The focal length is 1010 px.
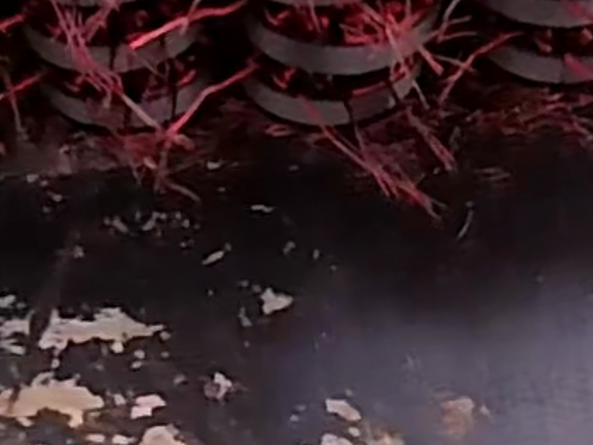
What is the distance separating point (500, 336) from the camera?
39.7 centimetres

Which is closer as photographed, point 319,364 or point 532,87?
point 319,364

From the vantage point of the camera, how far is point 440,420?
0.376 metres

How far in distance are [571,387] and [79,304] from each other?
0.190 m

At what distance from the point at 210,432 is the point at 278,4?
0.169 meters

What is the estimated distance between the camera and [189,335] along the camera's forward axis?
39.6cm

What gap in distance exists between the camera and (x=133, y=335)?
396mm

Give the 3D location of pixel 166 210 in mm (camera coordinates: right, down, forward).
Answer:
(-55, -5, 428)

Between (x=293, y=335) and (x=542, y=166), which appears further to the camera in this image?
(x=542, y=166)

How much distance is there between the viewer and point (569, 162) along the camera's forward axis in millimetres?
442

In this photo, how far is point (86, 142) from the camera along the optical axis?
17.71 inches

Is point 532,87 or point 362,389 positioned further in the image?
point 532,87

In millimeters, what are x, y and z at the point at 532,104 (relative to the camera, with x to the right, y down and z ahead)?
(107, -54, 460)

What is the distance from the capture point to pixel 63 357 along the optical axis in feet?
1.282

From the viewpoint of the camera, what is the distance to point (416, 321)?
399mm

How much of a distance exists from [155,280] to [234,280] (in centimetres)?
3.2

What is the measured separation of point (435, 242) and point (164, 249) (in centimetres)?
11.1

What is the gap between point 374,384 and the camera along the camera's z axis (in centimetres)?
38.4

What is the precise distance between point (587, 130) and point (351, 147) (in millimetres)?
109

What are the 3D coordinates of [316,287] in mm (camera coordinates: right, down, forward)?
(8, 25, 406)
